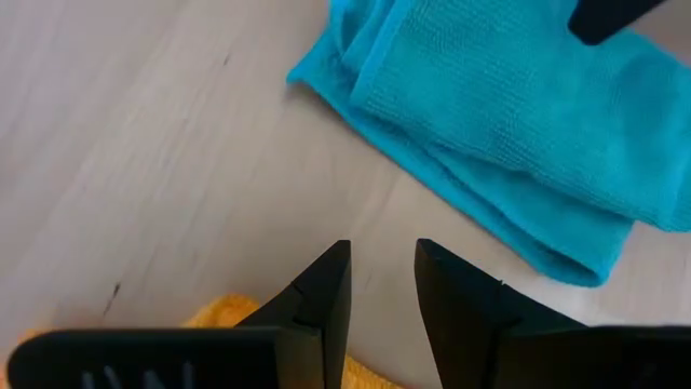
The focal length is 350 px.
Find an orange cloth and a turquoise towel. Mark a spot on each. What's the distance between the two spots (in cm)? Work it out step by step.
Orange cloth: at (233, 307), depth ≈ 10.7 cm
Turquoise towel: at (531, 120), depth ≈ 12.0 cm
Difference in the image plane ≈ 11.5 cm
Depth difference = 12.0 − 10.7 = 1.3 cm
Distance = √(difference in the image plane² + depth difference²) = √(11.5² + 1.3²) = 11.6 cm
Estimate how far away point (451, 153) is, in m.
0.130
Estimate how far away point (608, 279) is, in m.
0.146
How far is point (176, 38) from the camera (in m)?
0.116
